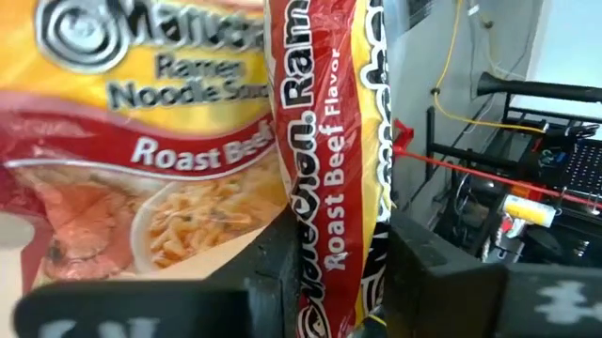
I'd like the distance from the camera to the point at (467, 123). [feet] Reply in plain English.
Depth: 8.8 feet.
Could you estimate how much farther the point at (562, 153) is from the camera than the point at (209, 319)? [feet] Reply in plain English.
It's 4.9 feet farther away.
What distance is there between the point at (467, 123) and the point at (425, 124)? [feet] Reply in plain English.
About 2.5 feet, straight-line.
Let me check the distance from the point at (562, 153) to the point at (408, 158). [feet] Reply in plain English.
Estimated: 2.7 feet.
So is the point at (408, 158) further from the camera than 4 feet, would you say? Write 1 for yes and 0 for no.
1
